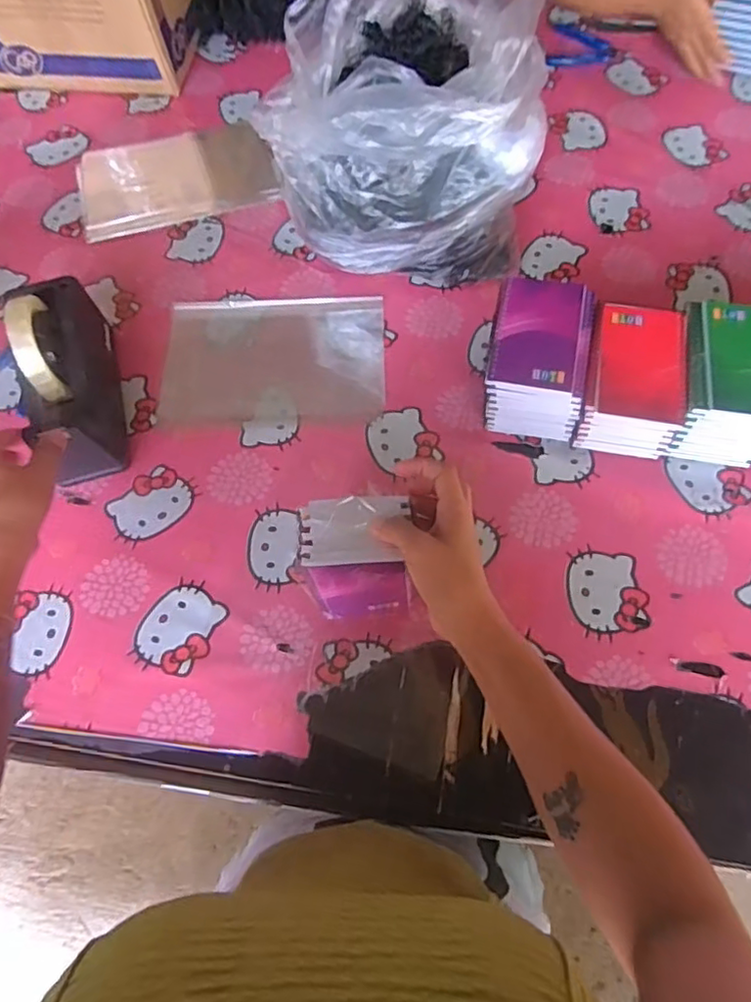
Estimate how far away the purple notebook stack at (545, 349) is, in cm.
63.3
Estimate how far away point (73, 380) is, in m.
0.594
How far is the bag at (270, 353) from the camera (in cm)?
70.3
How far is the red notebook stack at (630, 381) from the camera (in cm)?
62.2
